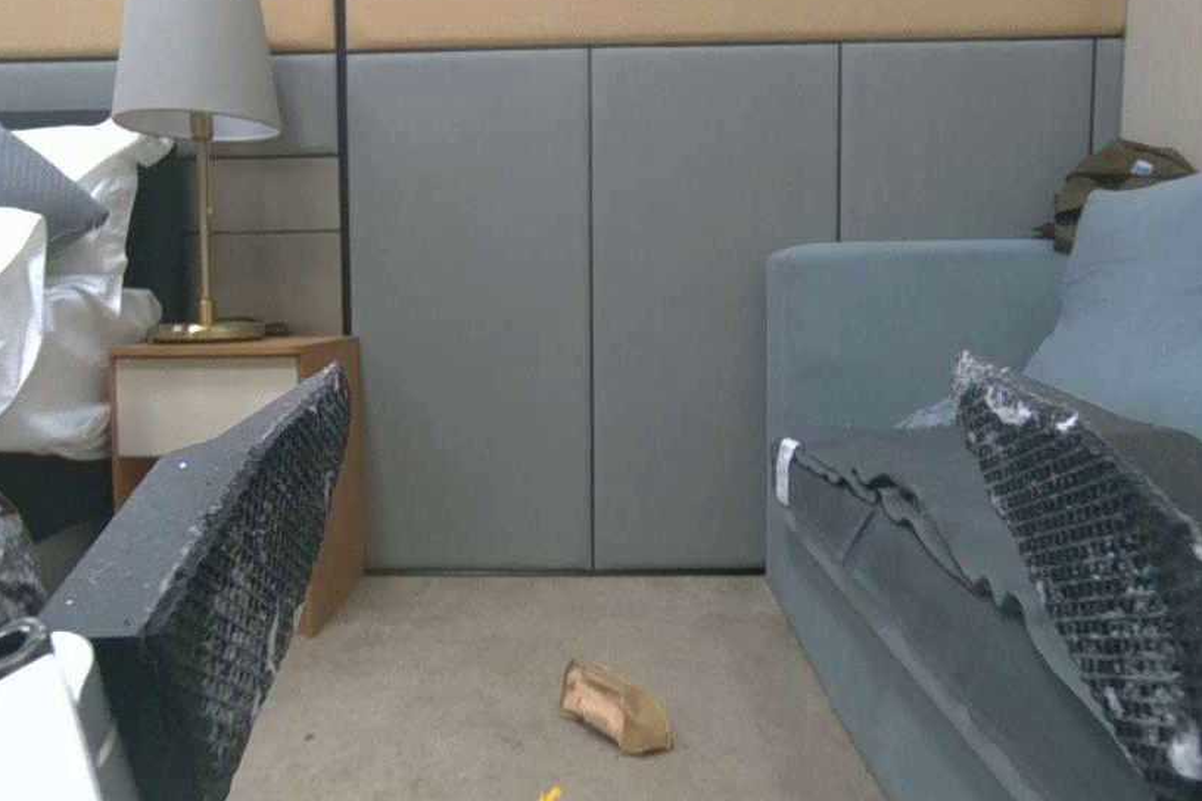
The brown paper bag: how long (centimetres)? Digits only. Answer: 16.9
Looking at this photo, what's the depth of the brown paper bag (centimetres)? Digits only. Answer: 96.2
